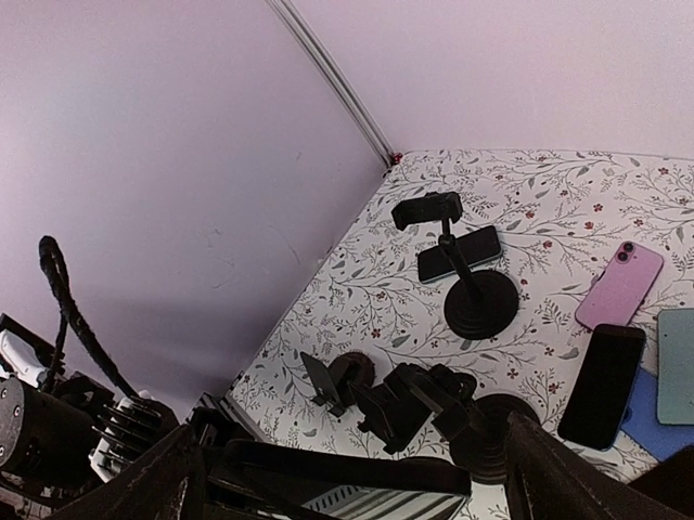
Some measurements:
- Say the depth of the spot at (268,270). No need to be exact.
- Around 0.79 meters.
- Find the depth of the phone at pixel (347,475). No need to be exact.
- The depth is 0.08 meters.
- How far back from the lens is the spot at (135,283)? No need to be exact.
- That's 0.61 meters.
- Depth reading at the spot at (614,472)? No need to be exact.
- I'd say 0.27 meters.
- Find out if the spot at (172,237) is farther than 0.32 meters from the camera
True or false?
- true
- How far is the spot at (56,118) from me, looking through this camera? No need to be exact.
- It's roughly 0.46 meters from the lens.
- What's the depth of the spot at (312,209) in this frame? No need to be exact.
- Estimated at 0.84 meters.
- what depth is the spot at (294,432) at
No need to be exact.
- The depth is 0.54 meters.
